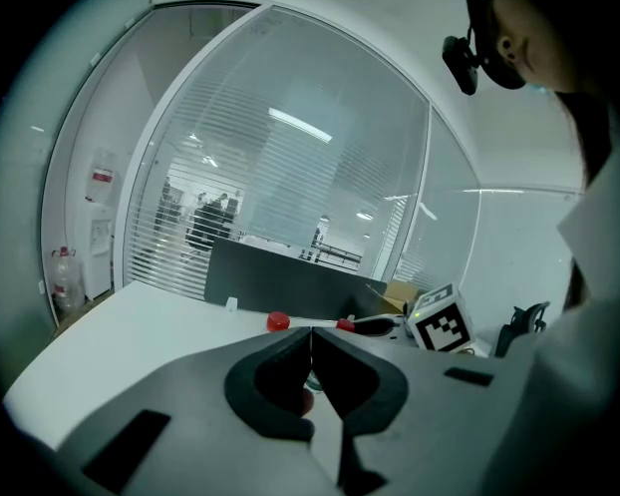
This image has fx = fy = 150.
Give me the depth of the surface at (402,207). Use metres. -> 0.748
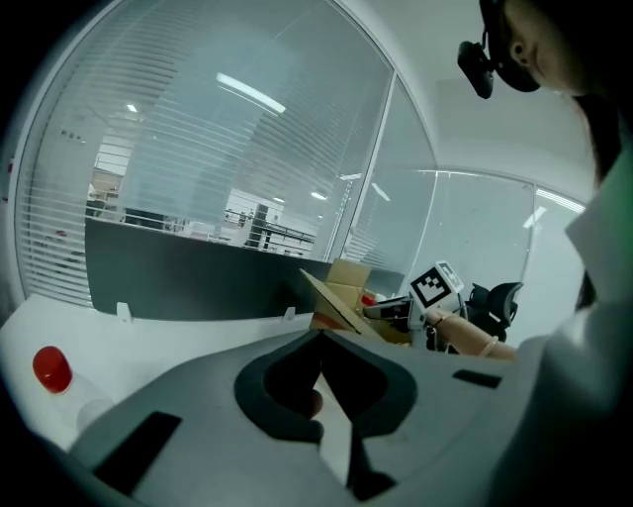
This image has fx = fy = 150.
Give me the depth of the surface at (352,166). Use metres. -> 0.618
